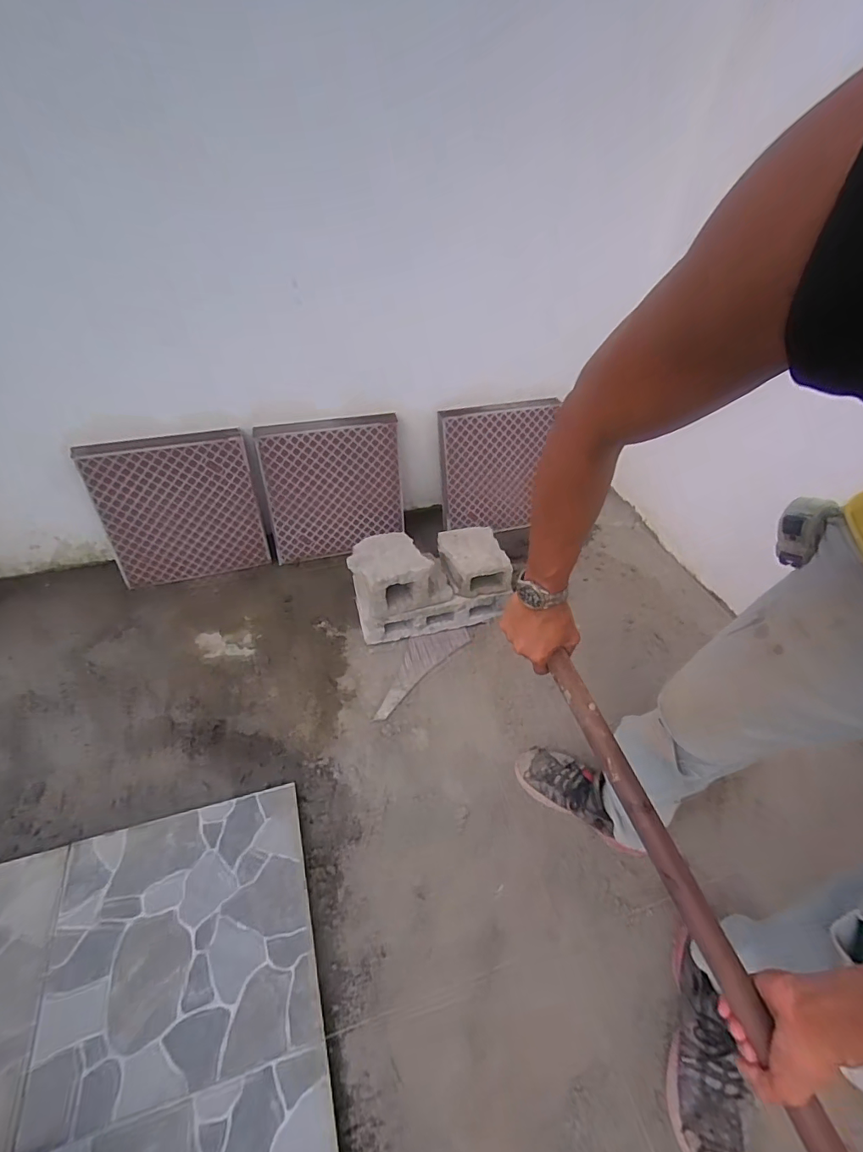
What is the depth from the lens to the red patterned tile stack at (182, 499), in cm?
128.7
